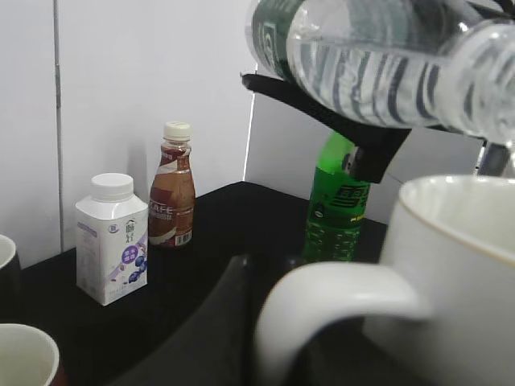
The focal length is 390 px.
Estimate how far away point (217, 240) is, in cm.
56.9
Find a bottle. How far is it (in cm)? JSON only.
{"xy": [172, 190], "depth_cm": 50.5}
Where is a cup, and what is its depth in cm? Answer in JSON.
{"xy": [29, 353], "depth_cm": 24.8}
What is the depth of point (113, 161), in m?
0.52
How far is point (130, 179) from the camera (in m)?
0.41
